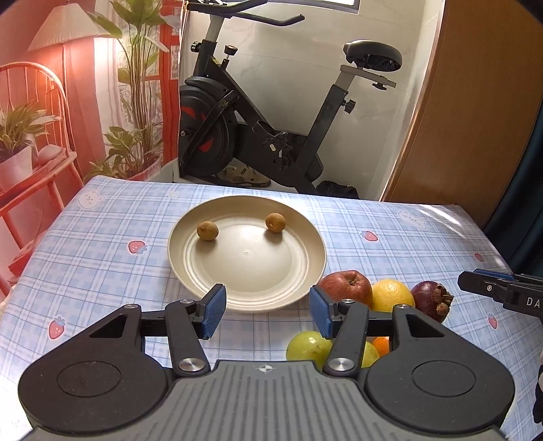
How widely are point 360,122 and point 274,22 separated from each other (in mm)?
623

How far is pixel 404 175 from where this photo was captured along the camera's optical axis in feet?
1.845

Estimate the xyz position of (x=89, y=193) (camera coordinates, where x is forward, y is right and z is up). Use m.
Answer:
(0.388, -0.333, 0.065)

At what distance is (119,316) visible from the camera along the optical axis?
82mm

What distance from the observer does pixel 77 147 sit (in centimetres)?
59.9

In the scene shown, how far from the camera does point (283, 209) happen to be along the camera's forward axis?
370 millimetres

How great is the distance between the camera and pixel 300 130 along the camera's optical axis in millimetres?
1222

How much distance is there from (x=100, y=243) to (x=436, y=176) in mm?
715

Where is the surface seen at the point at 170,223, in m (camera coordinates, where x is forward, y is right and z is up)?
(0.356, -0.142, 0.007)

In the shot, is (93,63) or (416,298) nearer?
(416,298)

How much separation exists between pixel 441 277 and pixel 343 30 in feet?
3.555

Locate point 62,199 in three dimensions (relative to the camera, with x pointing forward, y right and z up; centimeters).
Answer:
(60.2, -64.1, 9.0)

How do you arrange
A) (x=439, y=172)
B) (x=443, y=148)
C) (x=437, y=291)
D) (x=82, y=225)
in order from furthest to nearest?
1. (x=439, y=172)
2. (x=443, y=148)
3. (x=82, y=225)
4. (x=437, y=291)

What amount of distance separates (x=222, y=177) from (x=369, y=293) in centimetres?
113.6

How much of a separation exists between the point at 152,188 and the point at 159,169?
0.672 m

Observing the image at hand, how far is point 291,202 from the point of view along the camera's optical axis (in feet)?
1.432

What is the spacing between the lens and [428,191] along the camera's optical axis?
55.5 cm

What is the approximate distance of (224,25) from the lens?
983 millimetres

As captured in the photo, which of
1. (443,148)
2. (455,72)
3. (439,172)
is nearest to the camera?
(455,72)

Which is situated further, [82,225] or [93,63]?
[93,63]

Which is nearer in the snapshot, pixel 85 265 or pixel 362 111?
pixel 85 265

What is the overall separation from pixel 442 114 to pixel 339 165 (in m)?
0.820

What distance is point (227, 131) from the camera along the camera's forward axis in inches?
41.11
